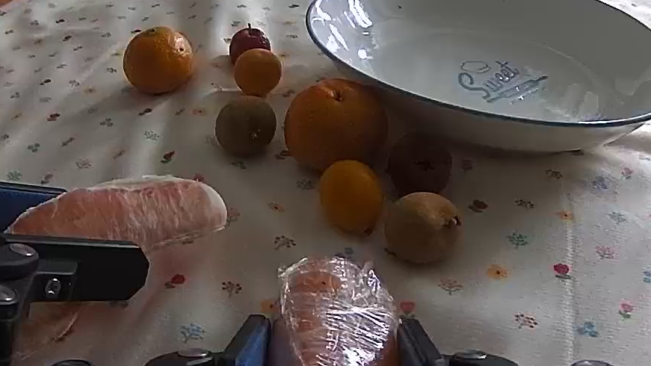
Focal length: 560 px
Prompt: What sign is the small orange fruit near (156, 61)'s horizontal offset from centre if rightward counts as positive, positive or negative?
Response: negative

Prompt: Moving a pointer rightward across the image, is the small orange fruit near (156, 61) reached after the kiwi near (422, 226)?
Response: no

